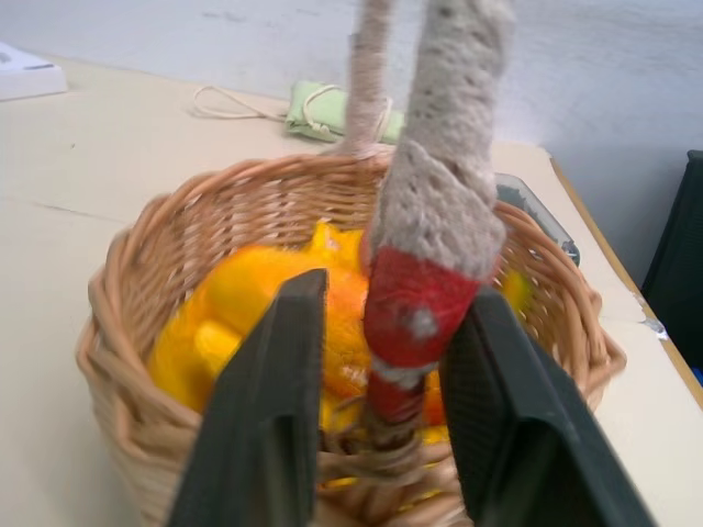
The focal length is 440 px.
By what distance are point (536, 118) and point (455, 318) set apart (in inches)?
29.00

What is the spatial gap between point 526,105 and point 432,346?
730 mm

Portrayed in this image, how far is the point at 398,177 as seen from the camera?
0.067 m

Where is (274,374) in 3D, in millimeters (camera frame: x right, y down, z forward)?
(-10, 16, 62)

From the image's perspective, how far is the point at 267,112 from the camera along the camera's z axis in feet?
1.994

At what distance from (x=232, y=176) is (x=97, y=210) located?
192mm

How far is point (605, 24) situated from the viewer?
2.079 ft

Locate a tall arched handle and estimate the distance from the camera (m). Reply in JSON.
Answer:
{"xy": [434, 198], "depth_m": 0.064}

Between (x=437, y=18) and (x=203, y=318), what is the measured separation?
14.6cm

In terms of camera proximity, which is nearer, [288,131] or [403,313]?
[403,313]

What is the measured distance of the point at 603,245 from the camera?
1.463 feet

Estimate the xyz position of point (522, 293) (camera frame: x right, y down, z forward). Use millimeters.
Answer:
(88, 16, 217)

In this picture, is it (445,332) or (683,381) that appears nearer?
(445,332)

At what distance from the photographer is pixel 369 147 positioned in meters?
0.283

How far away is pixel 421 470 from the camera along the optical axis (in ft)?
0.303

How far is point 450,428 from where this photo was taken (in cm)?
7.7

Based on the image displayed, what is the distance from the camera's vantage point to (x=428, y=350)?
72 mm

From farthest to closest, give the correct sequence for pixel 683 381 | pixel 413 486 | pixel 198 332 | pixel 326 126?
pixel 326 126
pixel 683 381
pixel 198 332
pixel 413 486
